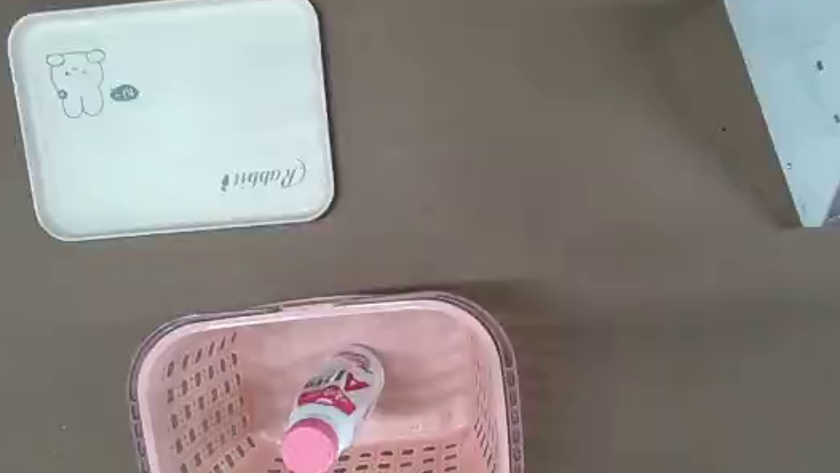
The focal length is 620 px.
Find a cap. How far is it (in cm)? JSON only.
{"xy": [310, 448], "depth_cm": 44.2}
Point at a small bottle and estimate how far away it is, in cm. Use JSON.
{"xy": [337, 397], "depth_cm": 49.1}
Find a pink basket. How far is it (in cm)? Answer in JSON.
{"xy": [430, 472], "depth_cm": 58.4}
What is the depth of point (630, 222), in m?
0.615
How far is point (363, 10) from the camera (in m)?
0.596
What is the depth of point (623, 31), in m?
0.591
